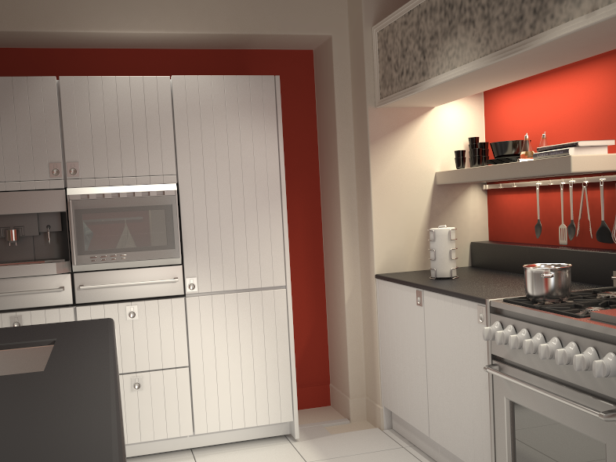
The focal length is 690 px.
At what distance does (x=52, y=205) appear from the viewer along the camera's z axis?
3881 mm

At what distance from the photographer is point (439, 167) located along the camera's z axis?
4.57m

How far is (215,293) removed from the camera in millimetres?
4188

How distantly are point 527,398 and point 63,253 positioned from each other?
2699mm

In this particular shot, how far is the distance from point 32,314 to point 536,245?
9.52 feet

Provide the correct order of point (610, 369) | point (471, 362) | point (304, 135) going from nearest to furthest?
point (610, 369) < point (471, 362) < point (304, 135)

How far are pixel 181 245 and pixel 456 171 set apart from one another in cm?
174

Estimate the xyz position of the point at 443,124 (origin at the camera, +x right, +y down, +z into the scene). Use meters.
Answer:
(0.88, -0.70, 4.57)

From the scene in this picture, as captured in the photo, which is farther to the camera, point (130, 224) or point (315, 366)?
point (315, 366)

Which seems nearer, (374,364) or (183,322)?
(183,322)

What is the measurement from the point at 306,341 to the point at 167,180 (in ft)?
5.63

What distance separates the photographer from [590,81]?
365 cm

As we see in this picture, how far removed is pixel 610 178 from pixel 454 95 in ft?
3.40

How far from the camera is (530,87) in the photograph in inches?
163

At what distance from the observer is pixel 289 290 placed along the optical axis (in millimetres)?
4279

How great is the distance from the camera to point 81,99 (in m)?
3.90

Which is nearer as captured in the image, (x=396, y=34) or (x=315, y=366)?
(x=396, y=34)

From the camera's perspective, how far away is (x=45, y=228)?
13.2 ft

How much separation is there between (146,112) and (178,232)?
71 cm

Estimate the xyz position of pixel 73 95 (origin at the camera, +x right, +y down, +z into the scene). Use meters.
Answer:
(-1.32, -0.76, 3.89)

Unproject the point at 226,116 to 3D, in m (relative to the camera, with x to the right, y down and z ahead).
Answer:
(-0.48, -0.68, 4.14)

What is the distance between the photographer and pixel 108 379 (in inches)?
75.4

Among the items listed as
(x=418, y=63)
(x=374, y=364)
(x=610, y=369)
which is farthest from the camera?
(x=374, y=364)
